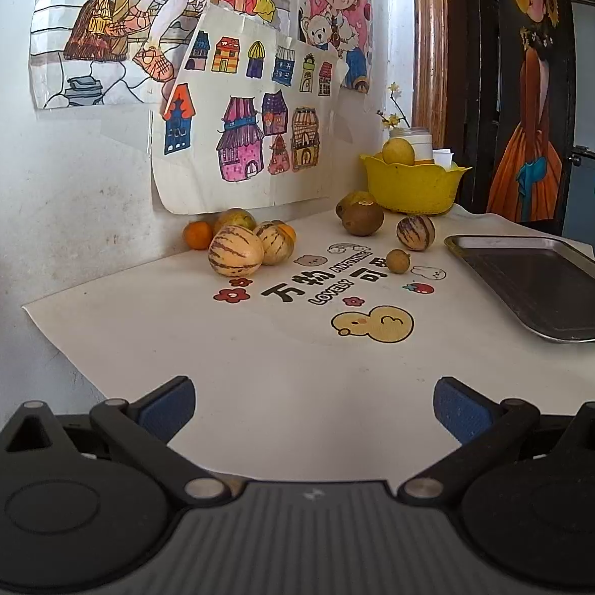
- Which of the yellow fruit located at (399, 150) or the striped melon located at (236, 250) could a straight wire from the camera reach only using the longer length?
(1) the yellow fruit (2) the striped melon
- 1
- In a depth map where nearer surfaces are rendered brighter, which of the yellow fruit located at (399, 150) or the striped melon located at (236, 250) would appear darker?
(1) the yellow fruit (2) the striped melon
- 1
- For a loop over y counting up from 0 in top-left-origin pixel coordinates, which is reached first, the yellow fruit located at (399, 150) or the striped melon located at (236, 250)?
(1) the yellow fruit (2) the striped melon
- 1
